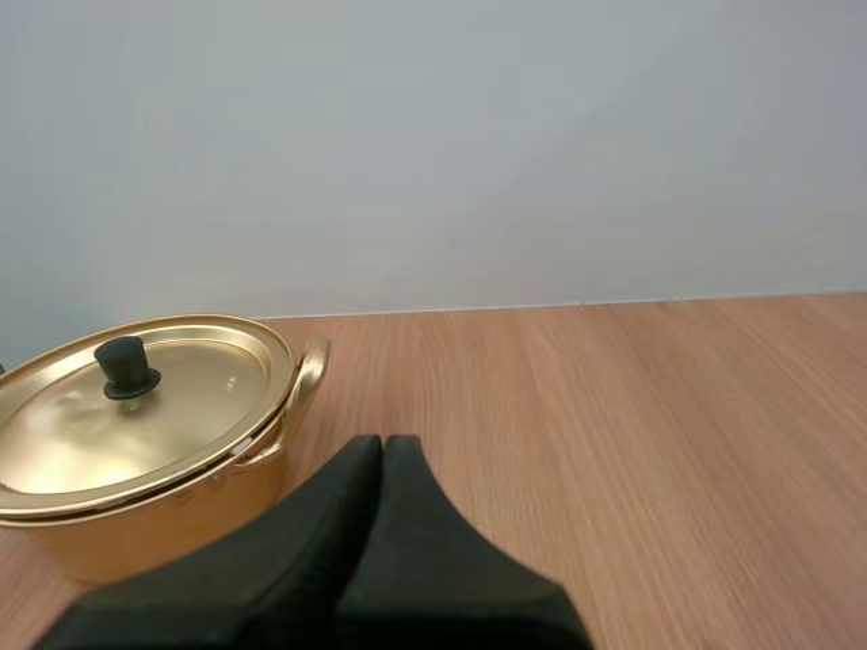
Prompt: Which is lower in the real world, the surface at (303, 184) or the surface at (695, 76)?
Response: surface at (303, 184)

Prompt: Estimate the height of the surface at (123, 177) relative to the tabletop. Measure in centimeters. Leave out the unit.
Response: 14

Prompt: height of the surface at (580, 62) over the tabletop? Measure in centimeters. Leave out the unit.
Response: 21

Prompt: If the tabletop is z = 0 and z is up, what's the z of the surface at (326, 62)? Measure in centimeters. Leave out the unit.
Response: 22

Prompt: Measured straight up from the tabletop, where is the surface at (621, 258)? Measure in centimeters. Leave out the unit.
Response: 4

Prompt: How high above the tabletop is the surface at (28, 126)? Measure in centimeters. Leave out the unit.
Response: 19

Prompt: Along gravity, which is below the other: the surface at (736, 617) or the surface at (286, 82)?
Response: surface at (736, 617)

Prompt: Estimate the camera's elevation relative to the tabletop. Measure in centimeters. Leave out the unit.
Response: 23

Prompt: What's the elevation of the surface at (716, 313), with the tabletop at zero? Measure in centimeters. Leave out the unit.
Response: 0

